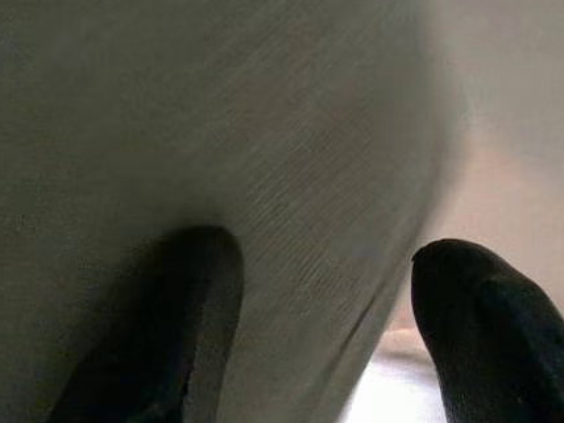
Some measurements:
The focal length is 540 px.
Camera-to-spot at (287, 24) range?
0.100 meters.
how far away is the spot at (287, 24) from the spot at (316, 331)
0.070 meters.
Determine whether the spot at (316, 331) or the spot at (278, 46) is closer to the camera.
The spot at (278, 46).
How much distance separates the camera from the spot at (107, 266)?
0.090 meters.
distance from camera to the spot at (519, 384)?
0.062 meters.
How far does the spot at (289, 204) lie from the point of view of this shot?
0.110 meters.
Checking: how far is the spot at (179, 25) from my camera right now?
0.086 meters.
